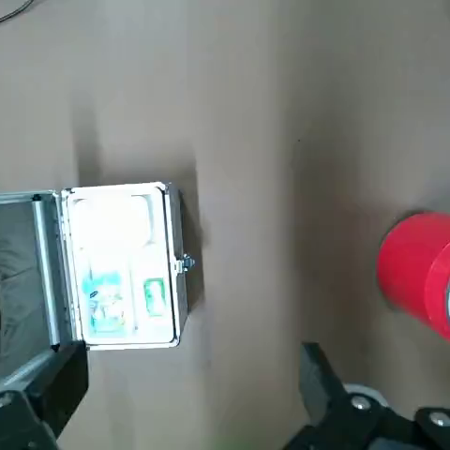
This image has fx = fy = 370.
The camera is sixty-five centimetres above the table.
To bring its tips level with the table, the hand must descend fifty centimetres.
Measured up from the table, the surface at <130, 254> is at nine centimetres.
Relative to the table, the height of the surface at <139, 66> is zero centimetres.
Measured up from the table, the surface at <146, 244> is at ten centimetres.
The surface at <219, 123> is zero centimetres above the table.
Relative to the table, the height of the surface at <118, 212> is eleven centimetres.
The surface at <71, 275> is eleven centimetres above the table.
